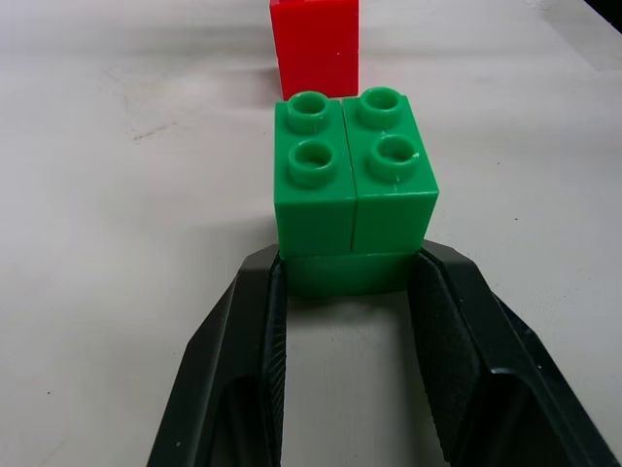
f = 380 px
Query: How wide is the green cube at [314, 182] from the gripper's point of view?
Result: 1.7 cm
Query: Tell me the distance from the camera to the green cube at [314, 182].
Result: 7.9 cm
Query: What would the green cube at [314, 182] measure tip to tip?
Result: 4.0 cm
